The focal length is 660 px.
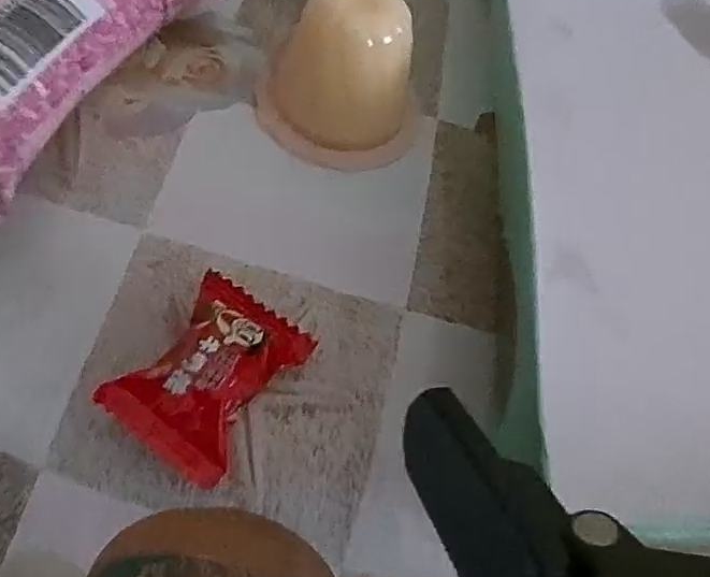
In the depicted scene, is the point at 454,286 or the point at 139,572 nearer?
the point at 139,572

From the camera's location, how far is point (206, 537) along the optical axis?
12.7cm

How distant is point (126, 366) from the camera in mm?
138

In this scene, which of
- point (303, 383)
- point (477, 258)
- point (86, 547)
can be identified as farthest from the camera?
point (477, 258)

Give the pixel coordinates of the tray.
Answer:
[507,140]

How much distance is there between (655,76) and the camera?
0.216 meters

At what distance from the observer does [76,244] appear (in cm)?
14.7

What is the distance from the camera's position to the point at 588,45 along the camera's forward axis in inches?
8.40

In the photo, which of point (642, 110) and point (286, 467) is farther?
point (642, 110)

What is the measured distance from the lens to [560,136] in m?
0.191

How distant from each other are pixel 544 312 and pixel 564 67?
90mm

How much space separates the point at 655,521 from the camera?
0.485ft

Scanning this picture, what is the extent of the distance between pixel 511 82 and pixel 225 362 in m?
0.103

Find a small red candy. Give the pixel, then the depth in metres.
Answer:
(202, 375), 0.122 metres

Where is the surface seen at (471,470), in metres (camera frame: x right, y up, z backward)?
(0.018, -0.026, -0.093)

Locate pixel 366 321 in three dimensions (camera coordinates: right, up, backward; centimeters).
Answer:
(0.3, -0.8, -15.6)

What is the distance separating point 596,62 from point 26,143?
0.602 feet

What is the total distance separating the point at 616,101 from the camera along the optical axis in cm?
20.4

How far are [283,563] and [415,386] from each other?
1.94 inches
